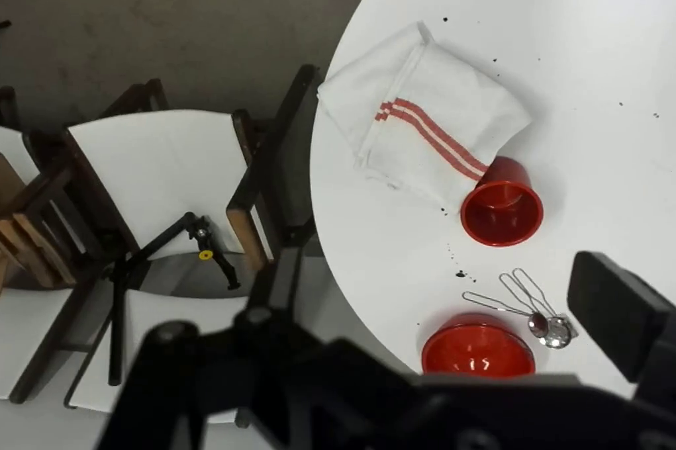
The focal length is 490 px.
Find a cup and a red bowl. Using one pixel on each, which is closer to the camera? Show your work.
Cup: pixel (502, 218), depth ≈ 63.3 cm
Red bowl: pixel (479, 347), depth ≈ 78.4 cm
Depths: 63.3 < 78.4
Closer: cup
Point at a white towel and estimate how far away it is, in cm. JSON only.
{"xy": [429, 112], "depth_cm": 56.5}
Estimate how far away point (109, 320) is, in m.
1.347
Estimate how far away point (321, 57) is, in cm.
139.1
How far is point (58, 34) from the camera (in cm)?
153.3
